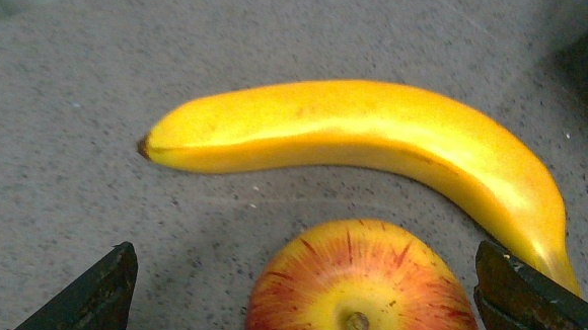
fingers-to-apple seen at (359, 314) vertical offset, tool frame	0.8 in down.
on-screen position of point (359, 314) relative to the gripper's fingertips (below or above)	Below.
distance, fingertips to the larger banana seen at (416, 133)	3.9 in.
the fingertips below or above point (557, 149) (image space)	Below.
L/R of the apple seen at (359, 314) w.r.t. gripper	Right.
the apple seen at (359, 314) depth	4.2 in.
